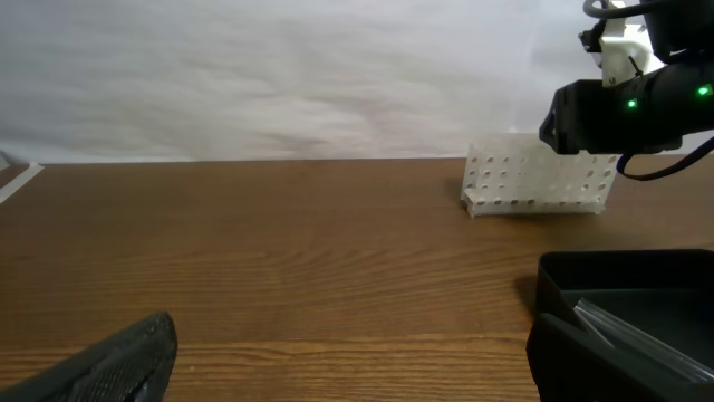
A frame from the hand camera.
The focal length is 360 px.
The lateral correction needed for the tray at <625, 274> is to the right.
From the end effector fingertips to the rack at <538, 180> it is 43.0 centimeters.
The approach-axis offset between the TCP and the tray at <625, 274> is 21.3 centimeters.
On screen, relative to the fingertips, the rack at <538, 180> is higher.
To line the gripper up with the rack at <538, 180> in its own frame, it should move 22.6 centimeters to the right and 10.1 centimeters down.
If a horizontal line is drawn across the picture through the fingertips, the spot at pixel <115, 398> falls below it.
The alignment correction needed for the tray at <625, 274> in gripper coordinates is 25.7 centimeters to the right and 13.9 centimeters down.
